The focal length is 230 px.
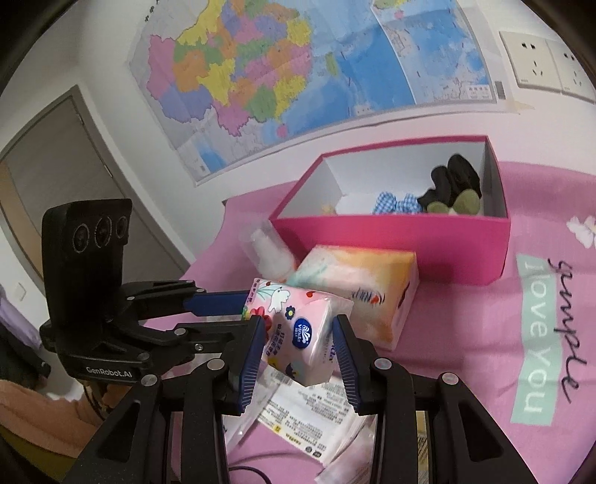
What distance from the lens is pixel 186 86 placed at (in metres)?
0.43

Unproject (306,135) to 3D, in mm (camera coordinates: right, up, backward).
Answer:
(14, 251, -406)

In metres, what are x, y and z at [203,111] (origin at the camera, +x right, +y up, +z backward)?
(-0.256, 0.404, -0.477)

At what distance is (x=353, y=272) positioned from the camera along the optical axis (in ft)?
0.71

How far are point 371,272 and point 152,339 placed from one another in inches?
7.19

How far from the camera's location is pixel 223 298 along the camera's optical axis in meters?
0.17

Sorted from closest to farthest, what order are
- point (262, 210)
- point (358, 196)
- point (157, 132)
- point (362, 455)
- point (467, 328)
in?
point (362, 455), point (467, 328), point (358, 196), point (262, 210), point (157, 132)

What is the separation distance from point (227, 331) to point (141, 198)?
4.934 ft

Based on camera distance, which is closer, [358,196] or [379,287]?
[379,287]

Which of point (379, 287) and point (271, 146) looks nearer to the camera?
point (379, 287)

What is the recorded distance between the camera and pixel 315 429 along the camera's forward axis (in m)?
0.16

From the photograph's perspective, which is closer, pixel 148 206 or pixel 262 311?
pixel 262 311

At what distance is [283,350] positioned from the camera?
0.12 metres

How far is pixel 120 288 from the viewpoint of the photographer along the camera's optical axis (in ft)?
0.51

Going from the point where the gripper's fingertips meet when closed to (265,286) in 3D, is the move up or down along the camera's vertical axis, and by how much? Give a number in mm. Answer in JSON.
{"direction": "up", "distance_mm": 20}

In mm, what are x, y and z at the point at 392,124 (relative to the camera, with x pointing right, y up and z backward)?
(150, 224, -303)

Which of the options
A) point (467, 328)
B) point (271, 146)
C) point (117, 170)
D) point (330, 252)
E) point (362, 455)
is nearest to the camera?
point (362, 455)

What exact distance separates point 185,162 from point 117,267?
0.72 meters

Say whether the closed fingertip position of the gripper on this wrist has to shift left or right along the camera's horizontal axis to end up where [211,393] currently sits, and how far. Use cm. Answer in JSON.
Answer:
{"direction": "left", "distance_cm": 3.0}

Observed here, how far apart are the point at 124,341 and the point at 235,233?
494 mm

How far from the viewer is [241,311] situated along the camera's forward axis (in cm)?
17.0

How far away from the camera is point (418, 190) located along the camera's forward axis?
32.6 centimetres

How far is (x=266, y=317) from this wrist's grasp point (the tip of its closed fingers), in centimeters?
2.5

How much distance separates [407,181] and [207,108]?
515mm

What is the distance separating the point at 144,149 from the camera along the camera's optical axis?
0.80 metres

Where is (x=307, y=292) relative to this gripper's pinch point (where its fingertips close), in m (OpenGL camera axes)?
(0.003, 0.019, 0.000)
